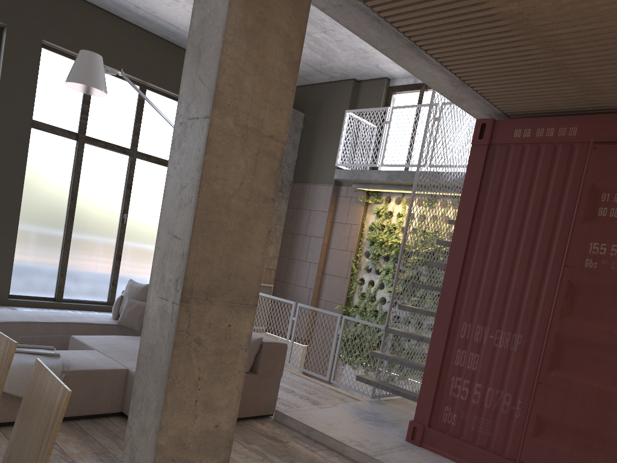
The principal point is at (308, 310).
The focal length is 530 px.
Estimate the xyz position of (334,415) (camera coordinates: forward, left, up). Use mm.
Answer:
(5554, -276, -1098)

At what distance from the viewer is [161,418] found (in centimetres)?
280

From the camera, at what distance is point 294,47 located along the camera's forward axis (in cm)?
293

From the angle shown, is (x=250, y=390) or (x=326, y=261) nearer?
(x=250, y=390)

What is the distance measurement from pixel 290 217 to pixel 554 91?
7.12 meters

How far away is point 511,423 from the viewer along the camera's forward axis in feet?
14.8

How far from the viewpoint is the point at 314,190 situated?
10.4 metres

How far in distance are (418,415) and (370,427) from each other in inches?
21.3

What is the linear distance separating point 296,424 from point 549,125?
3.47 m

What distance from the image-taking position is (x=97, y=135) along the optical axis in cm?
937

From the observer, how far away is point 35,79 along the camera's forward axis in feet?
27.3

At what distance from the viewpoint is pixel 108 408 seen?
4537 millimetres

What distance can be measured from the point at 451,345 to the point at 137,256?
7311 millimetres

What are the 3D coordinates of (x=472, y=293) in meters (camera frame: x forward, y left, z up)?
(4.81, -1.49, 0.16)

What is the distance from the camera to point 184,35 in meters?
9.32

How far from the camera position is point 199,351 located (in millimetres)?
2882

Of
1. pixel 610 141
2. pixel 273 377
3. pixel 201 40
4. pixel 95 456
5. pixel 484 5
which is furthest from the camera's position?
pixel 273 377

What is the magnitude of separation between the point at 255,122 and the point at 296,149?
324 inches

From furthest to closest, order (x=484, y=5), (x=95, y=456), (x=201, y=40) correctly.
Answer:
(x=95, y=456) > (x=484, y=5) > (x=201, y=40)

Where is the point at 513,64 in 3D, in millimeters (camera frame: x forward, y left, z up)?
(3697, -1431, 1727)

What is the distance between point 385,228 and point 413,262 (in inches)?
37.9

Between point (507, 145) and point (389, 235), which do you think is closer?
point (507, 145)

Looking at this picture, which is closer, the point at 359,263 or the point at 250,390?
the point at 250,390
